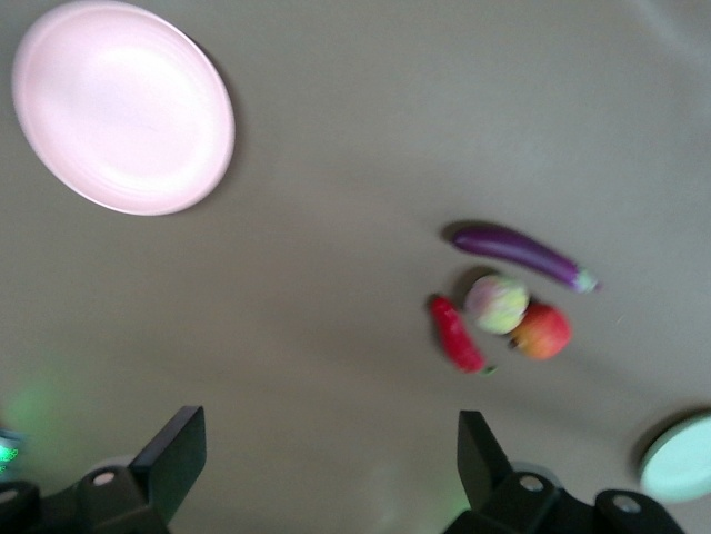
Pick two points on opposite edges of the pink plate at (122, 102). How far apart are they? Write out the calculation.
True size ≈ 19.1 cm
Edges: (56, 173), (189, 40)
Apparent size = √((189 - 56)² + (173 - 40)²) = 188 px
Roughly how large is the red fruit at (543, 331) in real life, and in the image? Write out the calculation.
True size ≈ 7.3 cm
Edges: (527, 355), (558, 310)
Apparent size = √((558 - 527)² + (355 - 310)²) = 55 px
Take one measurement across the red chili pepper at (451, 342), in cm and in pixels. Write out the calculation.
True size ≈ 3.8 cm
Edges: (443, 348), (466, 333)
Apparent size = √((466 - 443)² + (348 - 333)²) = 27 px
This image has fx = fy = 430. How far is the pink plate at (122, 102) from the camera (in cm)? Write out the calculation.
Distance from the camera = focal length × true size / apparent size = 430 × 19.1 / 188 = 43.7 cm
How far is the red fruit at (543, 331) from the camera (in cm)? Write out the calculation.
Distance from the camera = focal length × true size / apparent size = 430 × 7.3 / 55 = 57.1 cm
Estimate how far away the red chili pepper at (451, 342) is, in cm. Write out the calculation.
Distance from the camera = focal length × true size / apparent size = 430 × 3.8 / 27 = 60.5 cm
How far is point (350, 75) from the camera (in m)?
0.46
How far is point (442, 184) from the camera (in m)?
0.53
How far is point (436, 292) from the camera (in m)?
0.59
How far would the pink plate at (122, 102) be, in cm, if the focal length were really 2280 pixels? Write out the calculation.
Distance from the camera = focal length × true size / apparent size = 2280 × 19.1 / 188 = 231.6 cm
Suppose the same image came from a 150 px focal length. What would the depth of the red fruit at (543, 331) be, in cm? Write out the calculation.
Distance from the camera = focal length × true size / apparent size = 150 × 7.3 / 55 = 19.9 cm
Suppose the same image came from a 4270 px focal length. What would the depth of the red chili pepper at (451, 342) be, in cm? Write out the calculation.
Distance from the camera = focal length × true size / apparent size = 4270 × 3.8 / 27 = 601.0 cm
